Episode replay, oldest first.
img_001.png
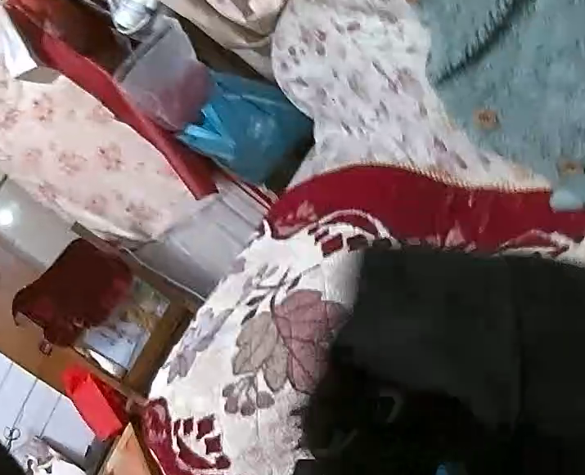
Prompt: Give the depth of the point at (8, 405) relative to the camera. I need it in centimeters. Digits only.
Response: 174

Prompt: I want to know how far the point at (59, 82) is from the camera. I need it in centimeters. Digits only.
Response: 138

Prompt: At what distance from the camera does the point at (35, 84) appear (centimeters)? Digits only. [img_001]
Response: 139

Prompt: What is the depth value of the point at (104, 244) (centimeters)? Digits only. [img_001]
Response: 153

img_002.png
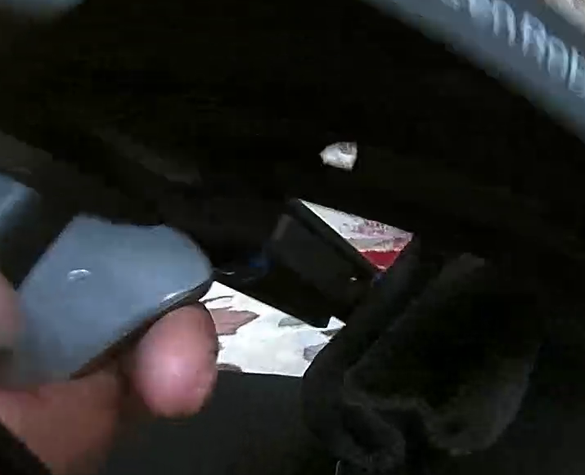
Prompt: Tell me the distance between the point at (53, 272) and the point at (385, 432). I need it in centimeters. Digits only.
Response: 7

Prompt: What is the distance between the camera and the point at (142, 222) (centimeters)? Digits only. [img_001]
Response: 162

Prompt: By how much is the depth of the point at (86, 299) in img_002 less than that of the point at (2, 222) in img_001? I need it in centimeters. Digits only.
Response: 174

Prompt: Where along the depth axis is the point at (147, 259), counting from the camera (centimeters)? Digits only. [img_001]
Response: 168

